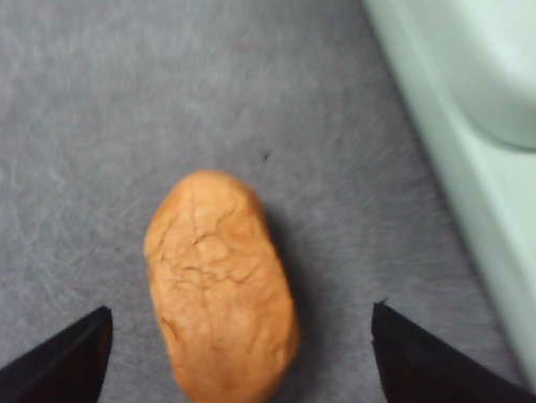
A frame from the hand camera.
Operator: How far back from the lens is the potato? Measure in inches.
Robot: 6.5 in
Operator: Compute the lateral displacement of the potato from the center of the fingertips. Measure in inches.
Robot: 0.3 in to the left
